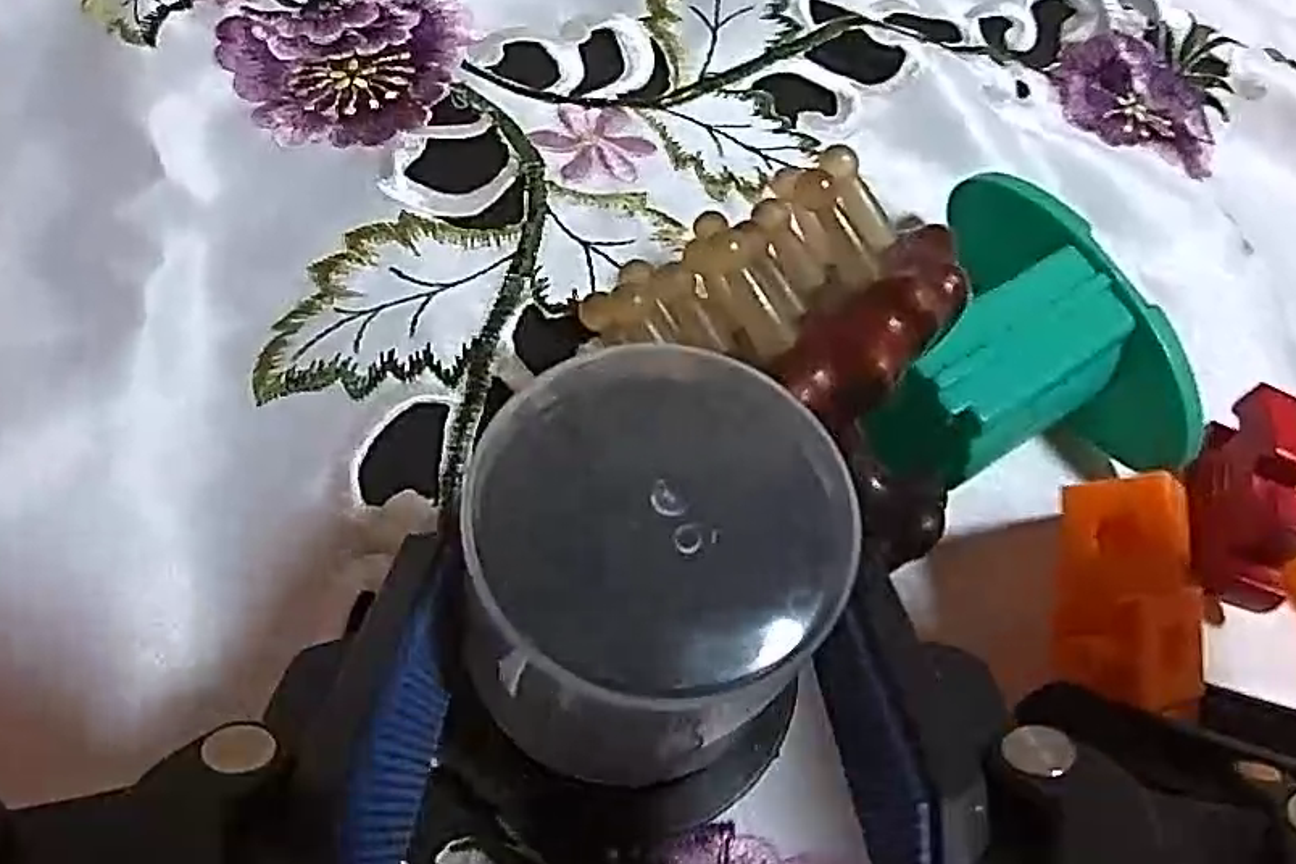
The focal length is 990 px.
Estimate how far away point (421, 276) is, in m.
0.191
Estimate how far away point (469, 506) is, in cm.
10.5
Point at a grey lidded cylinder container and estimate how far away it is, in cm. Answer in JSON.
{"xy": [658, 560], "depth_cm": 10.1}
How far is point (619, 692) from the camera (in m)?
0.094
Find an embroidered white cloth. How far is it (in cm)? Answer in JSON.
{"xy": [45, 302], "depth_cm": 17.4}
